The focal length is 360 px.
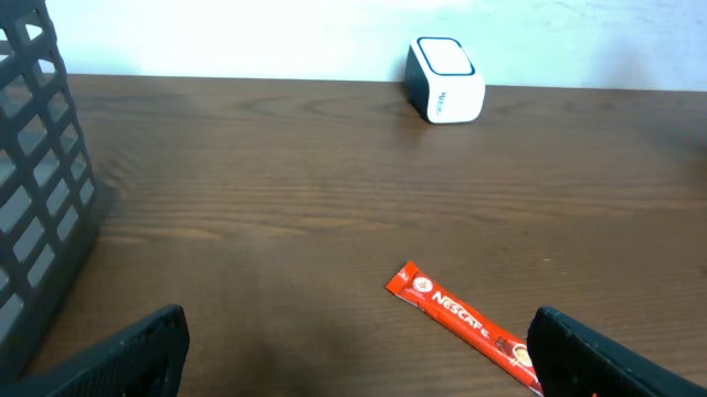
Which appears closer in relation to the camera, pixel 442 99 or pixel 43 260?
pixel 43 260

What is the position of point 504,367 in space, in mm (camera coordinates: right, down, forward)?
(101, 115, 243)

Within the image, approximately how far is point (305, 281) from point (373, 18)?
44.1 cm

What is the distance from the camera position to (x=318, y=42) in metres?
0.560

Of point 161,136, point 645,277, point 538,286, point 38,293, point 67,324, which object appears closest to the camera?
point 38,293

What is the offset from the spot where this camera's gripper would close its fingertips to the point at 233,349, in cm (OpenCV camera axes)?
(-8.1, 6.7, 14.3)

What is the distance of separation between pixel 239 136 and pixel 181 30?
21.8 centimetres

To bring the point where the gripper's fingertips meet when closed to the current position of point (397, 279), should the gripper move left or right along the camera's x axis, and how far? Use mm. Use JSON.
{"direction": "right", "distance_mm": 34}

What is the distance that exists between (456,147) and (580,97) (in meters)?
0.360

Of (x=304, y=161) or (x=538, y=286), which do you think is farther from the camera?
(x=304, y=161)

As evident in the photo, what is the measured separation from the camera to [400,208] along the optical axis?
1.200 ft

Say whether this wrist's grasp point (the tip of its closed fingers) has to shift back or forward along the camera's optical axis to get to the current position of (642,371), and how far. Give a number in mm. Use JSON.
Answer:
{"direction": "back", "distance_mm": 34}

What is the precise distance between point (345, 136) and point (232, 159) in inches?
5.67

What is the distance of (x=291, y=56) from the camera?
568 mm

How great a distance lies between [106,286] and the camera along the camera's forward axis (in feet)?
0.865

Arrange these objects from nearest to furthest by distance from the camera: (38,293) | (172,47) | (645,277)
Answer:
(38,293), (645,277), (172,47)

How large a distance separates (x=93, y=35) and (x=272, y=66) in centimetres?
25.1

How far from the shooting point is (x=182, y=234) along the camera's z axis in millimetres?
310

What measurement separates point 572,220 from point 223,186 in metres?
0.367

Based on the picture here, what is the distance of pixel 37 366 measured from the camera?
21.6cm

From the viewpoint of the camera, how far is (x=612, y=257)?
34.3cm

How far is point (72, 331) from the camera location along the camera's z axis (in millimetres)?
235

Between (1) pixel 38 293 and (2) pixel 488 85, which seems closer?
(1) pixel 38 293

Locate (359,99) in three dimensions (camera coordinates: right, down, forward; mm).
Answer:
(5, -153, 549)

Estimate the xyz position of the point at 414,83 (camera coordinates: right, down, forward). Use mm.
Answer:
(87, -173, 534)

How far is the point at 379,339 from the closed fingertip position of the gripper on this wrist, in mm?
174

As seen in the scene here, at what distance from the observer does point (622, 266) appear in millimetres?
335
